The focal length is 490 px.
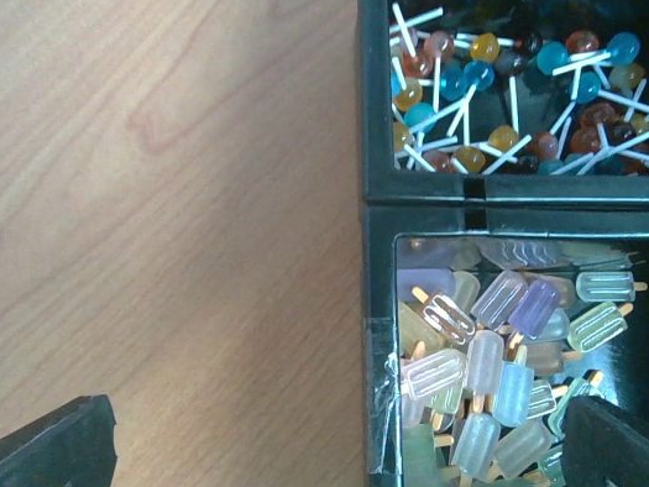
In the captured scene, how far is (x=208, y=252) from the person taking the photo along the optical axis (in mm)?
218

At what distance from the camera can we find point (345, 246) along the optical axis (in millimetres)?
223

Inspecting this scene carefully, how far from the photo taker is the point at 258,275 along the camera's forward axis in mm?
218

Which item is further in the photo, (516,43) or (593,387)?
(516,43)

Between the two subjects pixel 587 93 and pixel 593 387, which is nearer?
pixel 593 387

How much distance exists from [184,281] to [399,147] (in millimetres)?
113

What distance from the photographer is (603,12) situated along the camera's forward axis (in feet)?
0.768

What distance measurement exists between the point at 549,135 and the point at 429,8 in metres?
0.083

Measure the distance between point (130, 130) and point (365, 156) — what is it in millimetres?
130

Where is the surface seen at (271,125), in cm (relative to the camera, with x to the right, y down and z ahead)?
(-2.5, -5.6, 23.1)

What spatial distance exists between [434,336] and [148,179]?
0.146 meters

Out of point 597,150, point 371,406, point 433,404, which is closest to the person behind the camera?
point 371,406

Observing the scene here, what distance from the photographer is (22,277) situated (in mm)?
210

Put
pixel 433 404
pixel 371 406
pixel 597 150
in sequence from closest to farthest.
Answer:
pixel 371 406
pixel 433 404
pixel 597 150

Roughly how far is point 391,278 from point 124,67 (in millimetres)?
172

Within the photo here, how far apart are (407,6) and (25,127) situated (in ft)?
0.608

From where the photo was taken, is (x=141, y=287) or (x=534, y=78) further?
(x=534, y=78)

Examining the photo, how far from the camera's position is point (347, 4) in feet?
0.808

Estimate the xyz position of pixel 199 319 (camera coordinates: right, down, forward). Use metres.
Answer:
(-0.055, 0.033, 0.212)

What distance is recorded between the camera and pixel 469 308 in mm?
213

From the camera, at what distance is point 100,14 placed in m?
0.235

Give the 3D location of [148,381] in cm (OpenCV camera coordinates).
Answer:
(-7.5, 5.9, 20.6)

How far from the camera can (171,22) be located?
237 mm
